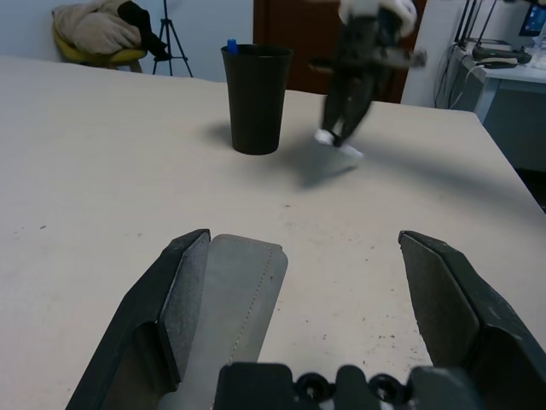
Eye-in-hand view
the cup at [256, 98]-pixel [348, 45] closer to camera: pixel [348, 45]
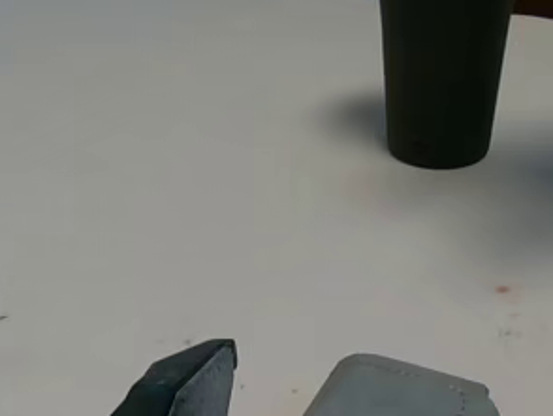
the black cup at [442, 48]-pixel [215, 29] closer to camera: the black cup at [442, 48]
